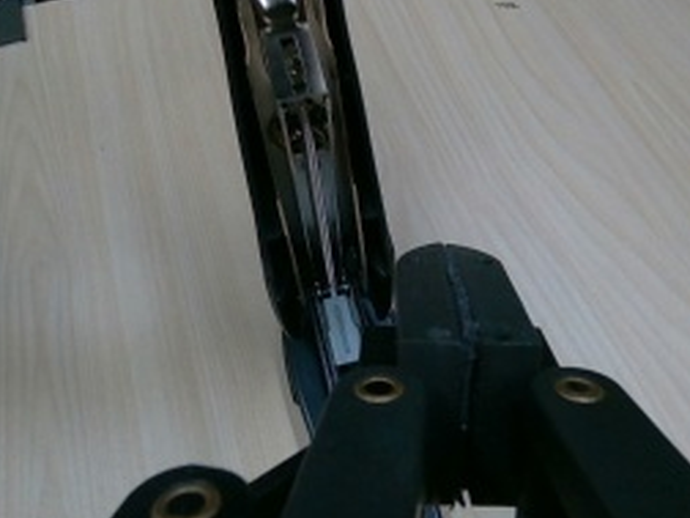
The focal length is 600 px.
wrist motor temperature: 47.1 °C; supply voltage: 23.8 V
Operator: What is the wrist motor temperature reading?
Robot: 47.1 °C
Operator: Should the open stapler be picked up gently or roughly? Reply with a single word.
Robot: Gently
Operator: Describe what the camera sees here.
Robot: A black gripper with brass-coloured rivets is over a light wood-grain surface, next to an open black stapler with its metal insides showing.
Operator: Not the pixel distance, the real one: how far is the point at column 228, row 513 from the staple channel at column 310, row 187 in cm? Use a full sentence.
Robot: Measured point to point, the point at column 228, row 513 and the staple channel at column 310, row 187 are 14.1 centimetres apart.
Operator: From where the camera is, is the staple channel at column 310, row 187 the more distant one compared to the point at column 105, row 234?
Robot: nope
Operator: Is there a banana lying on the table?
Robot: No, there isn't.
